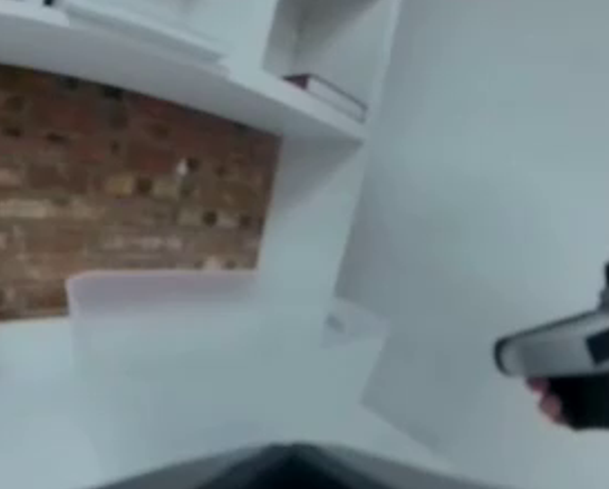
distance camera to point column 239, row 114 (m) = 0.627
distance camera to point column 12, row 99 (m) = 0.440
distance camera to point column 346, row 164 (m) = 0.676
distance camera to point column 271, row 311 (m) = 0.635
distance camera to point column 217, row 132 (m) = 0.744
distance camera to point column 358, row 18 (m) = 0.643
